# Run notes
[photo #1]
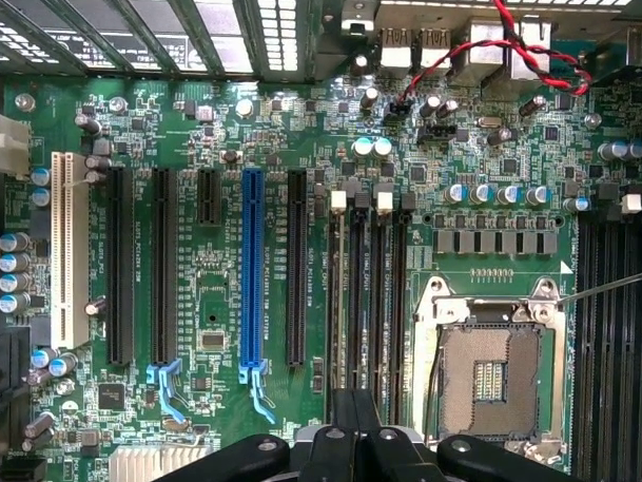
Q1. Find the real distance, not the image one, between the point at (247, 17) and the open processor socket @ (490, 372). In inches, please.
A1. 7.4

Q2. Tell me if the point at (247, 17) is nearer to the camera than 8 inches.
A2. yep

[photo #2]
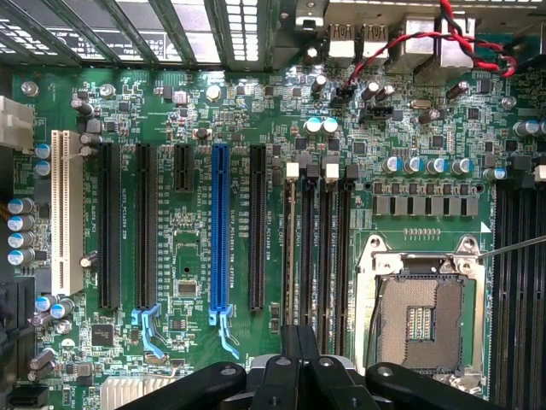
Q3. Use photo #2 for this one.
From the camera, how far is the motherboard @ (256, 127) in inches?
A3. 7.5

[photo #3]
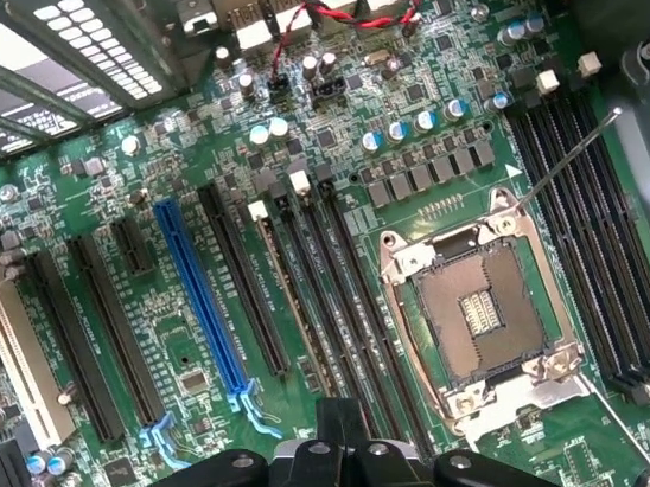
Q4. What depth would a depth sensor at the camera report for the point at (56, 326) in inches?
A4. 7.8

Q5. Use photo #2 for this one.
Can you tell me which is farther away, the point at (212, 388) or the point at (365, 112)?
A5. point at (365, 112)

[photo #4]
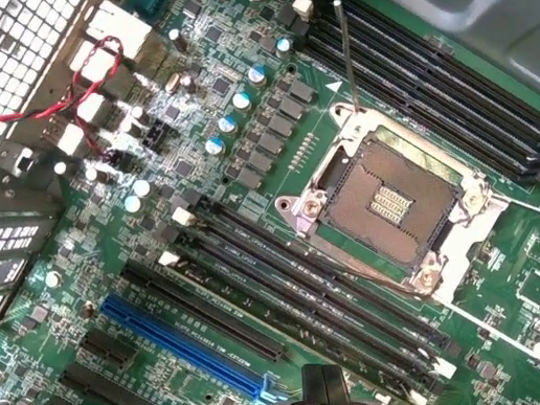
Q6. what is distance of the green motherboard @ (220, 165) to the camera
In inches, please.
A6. 8.5

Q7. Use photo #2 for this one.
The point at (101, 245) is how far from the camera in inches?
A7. 7.2

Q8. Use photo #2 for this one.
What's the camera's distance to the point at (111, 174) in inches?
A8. 7.1

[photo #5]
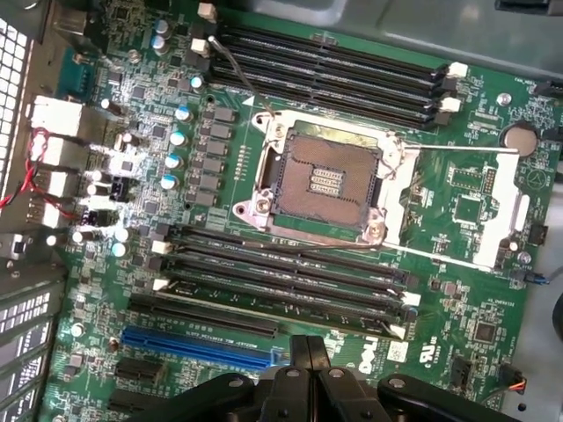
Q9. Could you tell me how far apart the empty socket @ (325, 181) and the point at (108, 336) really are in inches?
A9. 6.5

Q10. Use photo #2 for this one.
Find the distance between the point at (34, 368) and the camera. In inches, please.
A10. 7.0

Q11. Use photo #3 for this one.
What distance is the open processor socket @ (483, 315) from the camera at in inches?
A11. 8.8

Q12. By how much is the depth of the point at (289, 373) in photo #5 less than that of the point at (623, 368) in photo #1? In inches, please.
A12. 3.9

